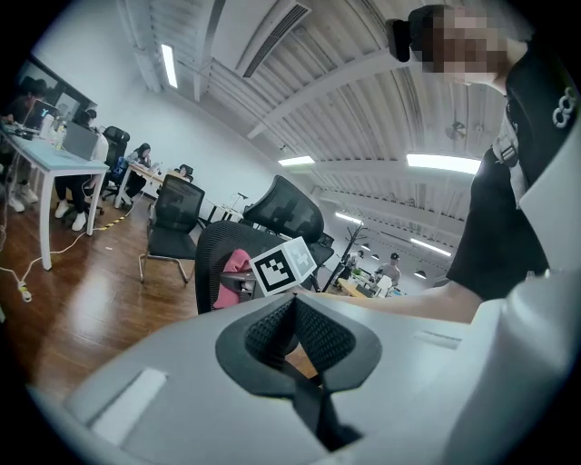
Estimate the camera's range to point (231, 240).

31.3 centimeters

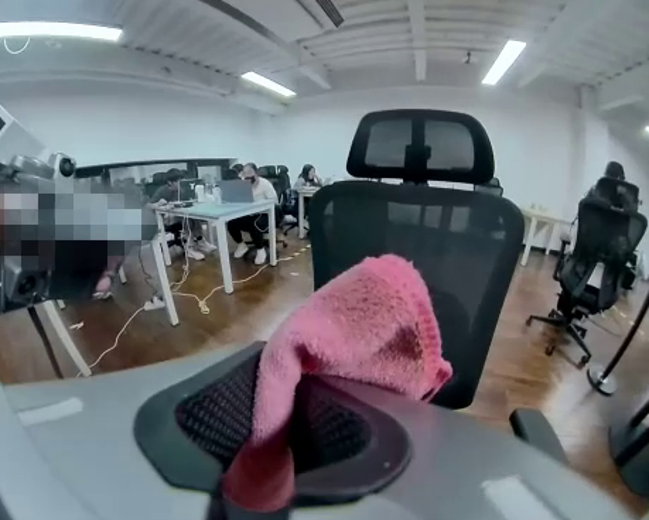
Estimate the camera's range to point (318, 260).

53.1 centimeters

